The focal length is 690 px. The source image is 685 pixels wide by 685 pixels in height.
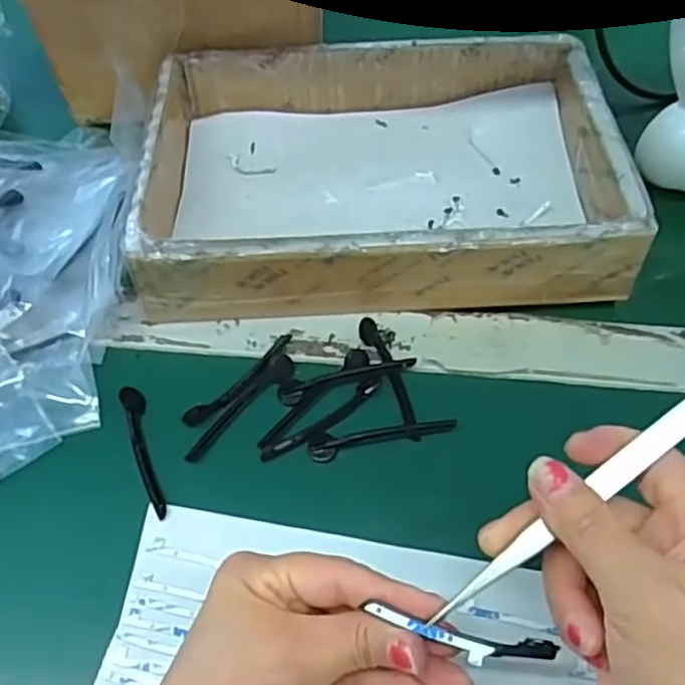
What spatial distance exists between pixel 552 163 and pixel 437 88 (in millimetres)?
97

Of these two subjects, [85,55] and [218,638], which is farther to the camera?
[85,55]

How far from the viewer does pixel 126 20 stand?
0.434 metres

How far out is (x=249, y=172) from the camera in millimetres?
438

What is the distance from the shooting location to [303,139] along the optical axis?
0.459 metres

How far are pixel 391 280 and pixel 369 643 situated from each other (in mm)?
186

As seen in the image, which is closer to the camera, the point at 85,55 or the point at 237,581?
the point at 237,581

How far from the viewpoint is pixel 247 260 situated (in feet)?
1.144

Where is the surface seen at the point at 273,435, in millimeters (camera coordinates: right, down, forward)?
(-35, 47, 348)

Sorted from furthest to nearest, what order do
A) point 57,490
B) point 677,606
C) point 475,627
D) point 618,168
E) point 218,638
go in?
point 618,168 > point 57,490 > point 475,627 > point 218,638 > point 677,606

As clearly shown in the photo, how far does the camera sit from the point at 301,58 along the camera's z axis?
0.448 m

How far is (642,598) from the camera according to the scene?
0.210 metres

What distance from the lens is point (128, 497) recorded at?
33.3 cm

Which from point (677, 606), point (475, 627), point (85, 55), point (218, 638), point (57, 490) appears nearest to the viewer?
point (677, 606)

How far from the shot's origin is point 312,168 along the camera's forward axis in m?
0.439

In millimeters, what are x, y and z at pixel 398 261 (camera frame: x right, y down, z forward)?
(29, -42, 354)

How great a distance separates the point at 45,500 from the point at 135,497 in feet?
0.144

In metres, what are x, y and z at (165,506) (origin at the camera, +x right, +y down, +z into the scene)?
(-0.085, 0.079, 0.330)

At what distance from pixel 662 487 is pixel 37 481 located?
280mm

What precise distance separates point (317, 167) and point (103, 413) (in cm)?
20.2

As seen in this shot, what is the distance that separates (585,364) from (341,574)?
0.186 metres

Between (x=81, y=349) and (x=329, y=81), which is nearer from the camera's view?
(x=81, y=349)

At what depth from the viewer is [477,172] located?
430mm
